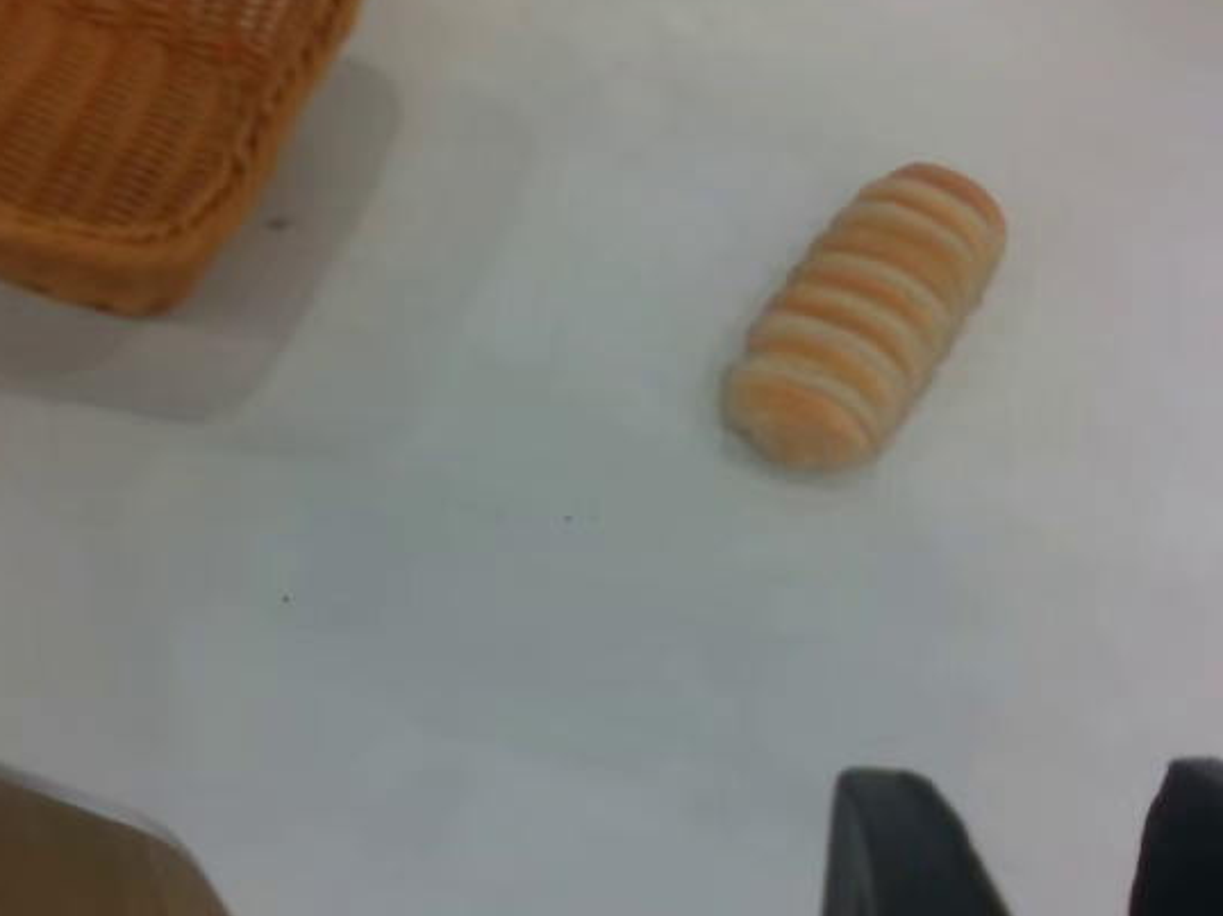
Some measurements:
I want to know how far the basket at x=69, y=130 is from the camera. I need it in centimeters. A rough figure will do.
56 cm.
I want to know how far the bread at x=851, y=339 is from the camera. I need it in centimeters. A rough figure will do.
48 cm.
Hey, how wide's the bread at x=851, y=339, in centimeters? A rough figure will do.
6 cm.
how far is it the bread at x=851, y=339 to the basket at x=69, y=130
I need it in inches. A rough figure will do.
13 in.
